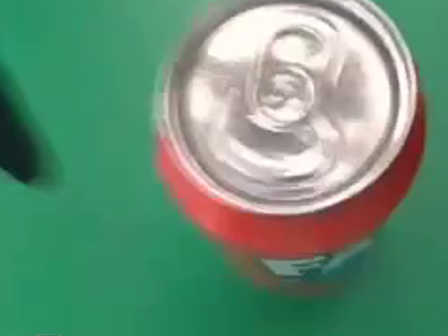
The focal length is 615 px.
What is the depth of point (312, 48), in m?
0.130
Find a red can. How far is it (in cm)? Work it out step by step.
Pixel: (290, 123)
Edge pixels: (205, 232), (377, 7)
Apparent size = √((377 − 205)² + (232 − 7)²) = 283 px
True size ≈ 6.1 cm
Depth = focal length × true size / apparent size = 615 × 6.1 / 283 = 13.3 cm
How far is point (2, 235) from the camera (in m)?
0.266
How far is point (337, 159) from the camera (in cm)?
12.8
